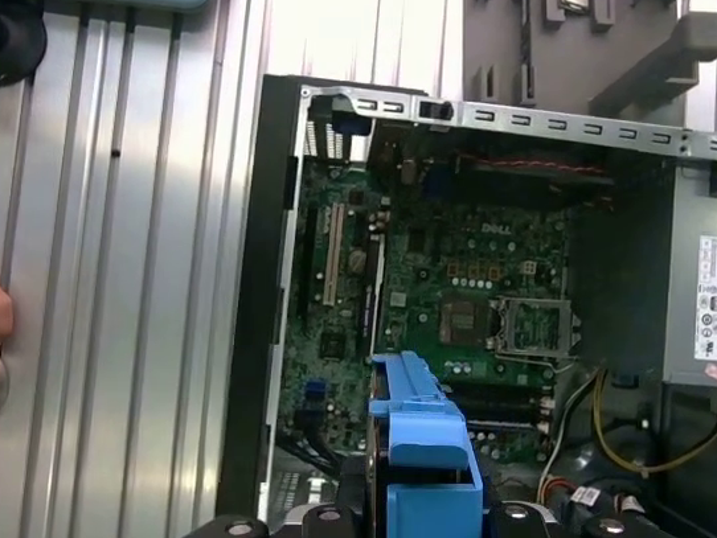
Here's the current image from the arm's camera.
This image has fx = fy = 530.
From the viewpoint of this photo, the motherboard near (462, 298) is 454 mm away.
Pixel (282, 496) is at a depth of 447 mm.
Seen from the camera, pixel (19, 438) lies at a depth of 449 mm.
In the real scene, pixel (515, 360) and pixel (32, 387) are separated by 416 mm, point to point.
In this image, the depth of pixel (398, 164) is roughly 437 mm.
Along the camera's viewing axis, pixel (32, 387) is 453 mm out.
